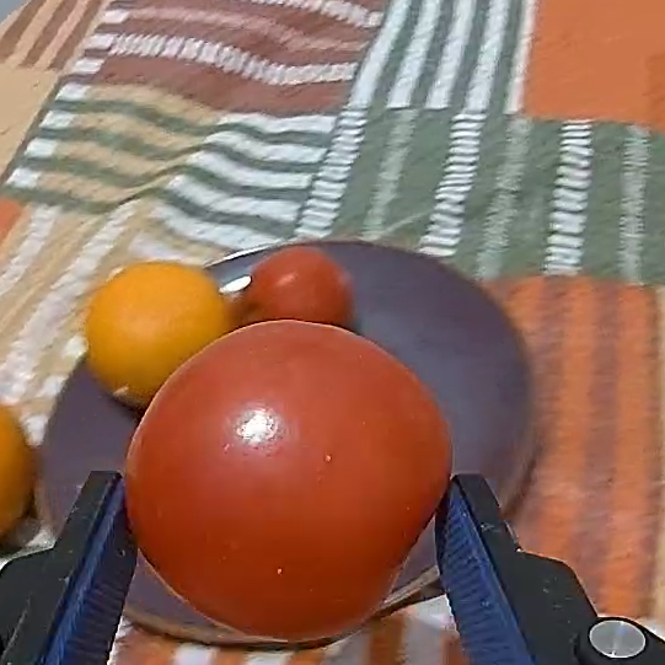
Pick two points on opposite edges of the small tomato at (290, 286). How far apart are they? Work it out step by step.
Actual size ≈ 4.2 cm
Opposite edges: (243, 287), (350, 286)
Apparent size = √((350 − 243)² + (287 − 286)²) = 107 px
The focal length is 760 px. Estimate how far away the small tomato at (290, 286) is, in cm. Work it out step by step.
Depth = focal length × actual size / apparent size = 760 × 4.2 / 107 = 29.8 cm
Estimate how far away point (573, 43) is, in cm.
44.8
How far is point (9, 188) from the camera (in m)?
0.45
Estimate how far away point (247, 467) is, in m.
0.10
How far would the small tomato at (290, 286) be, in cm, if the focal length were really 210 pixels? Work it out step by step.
Depth = focal length × actual size / apparent size = 210 × 4.2 / 107 = 8.2 cm
